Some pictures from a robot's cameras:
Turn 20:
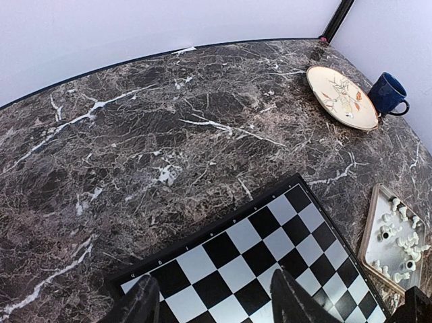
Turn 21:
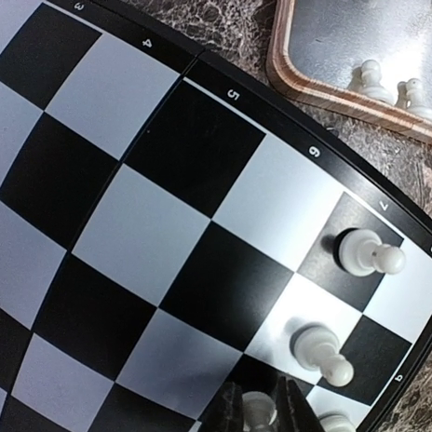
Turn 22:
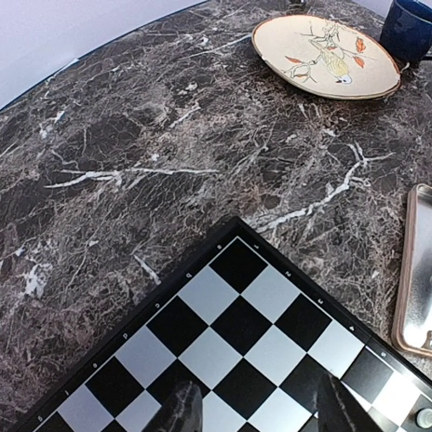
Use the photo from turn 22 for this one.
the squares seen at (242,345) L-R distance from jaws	Left: 10mm.
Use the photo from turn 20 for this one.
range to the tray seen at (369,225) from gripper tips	327mm.
